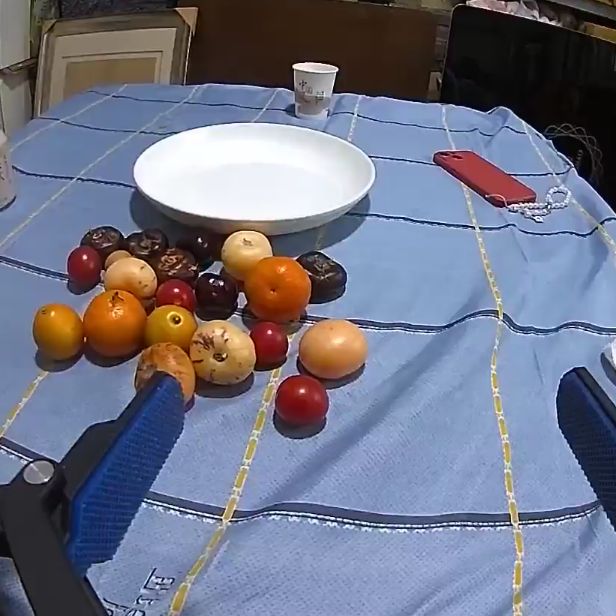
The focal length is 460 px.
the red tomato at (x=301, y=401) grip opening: 30mm
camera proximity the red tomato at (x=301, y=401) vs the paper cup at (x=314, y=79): the red tomato
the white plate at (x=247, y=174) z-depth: 511mm
